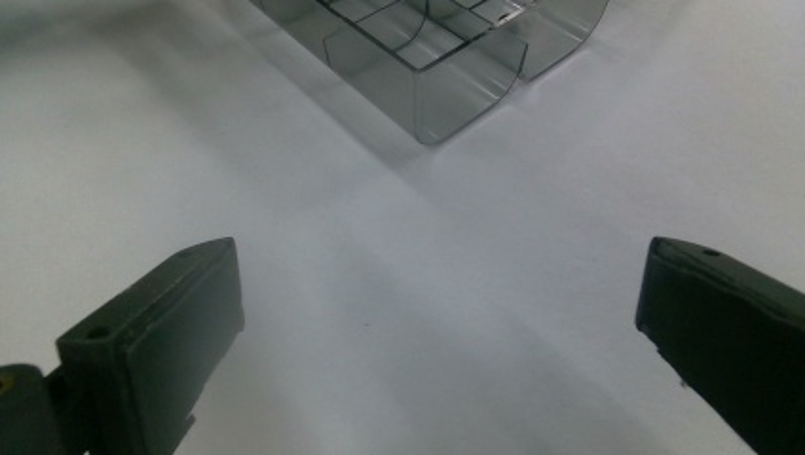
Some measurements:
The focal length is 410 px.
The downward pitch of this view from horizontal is 59°.
